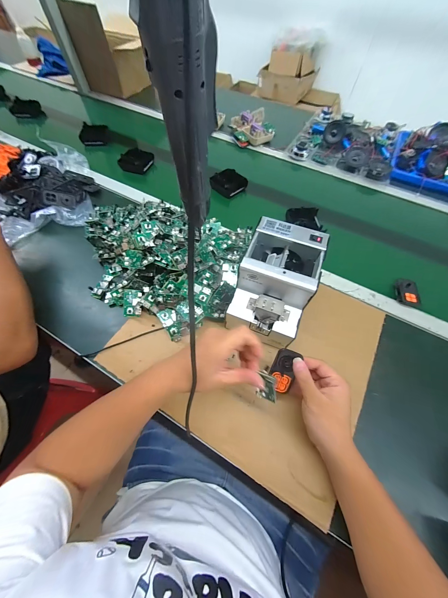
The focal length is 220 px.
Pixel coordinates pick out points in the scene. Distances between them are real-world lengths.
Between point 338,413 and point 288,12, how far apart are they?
2.836 metres

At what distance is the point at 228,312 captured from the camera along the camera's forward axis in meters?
0.375

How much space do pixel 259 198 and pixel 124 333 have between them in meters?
0.580

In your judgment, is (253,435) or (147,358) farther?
(147,358)

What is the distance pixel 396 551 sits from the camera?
0.767 feet

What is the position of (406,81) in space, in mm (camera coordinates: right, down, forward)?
(1359, -1617, 1614)

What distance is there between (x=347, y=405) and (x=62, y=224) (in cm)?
72.6

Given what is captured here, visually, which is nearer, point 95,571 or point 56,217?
point 95,571

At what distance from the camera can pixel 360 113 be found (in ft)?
6.032

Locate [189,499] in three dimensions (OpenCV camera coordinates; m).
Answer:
(-0.055, 0.322, 0.348)

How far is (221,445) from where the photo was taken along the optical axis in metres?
0.343

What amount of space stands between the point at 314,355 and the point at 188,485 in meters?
0.330

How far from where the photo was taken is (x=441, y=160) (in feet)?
2.358

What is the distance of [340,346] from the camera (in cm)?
42.7

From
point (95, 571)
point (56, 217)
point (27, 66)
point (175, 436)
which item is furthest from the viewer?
point (27, 66)

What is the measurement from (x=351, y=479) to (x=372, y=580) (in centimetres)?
10.6

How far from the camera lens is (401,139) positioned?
31.56 inches

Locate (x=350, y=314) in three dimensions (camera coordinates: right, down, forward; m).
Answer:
(0.260, 0.031, 0.445)

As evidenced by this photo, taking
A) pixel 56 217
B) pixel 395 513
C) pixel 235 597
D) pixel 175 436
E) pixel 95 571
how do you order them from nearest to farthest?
1. pixel 95 571
2. pixel 235 597
3. pixel 395 513
4. pixel 175 436
5. pixel 56 217

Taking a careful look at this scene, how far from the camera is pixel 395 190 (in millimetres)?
691

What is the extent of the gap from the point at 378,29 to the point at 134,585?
2.762 m

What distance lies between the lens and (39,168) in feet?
1.989

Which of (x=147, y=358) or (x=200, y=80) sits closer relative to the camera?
(x=200, y=80)
